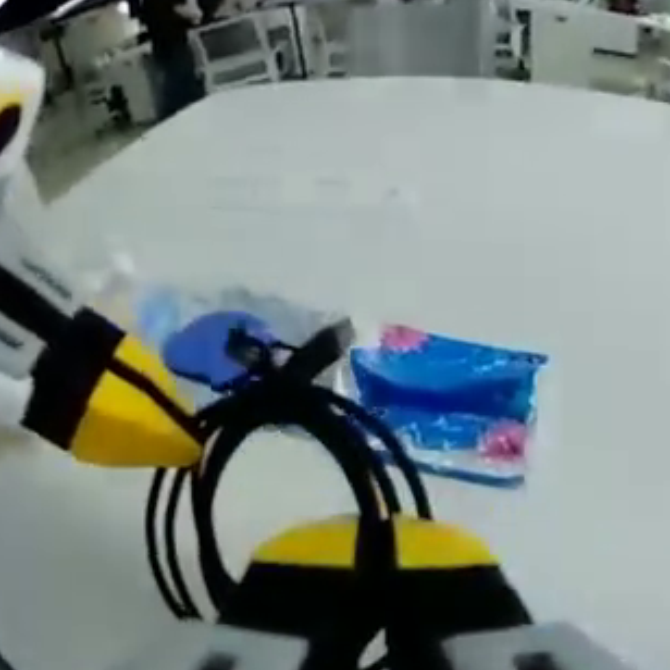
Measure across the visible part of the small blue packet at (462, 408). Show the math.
Physical span ≈ 12.5 cm
Edges: (352, 386), (534, 423)
Apparent span = √((534 - 352)² + (423 - 386)²) = 186 px
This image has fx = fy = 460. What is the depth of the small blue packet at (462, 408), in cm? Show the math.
Depth = focal length · physical span / apparent span = 460 · 12.5 / 186 = 30.9 cm
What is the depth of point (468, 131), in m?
0.665
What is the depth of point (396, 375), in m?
0.304
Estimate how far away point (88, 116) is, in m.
3.974
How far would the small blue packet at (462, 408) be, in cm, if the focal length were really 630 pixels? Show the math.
Depth = focal length · physical span / apparent span = 630 · 12.5 / 186 = 42.3 cm
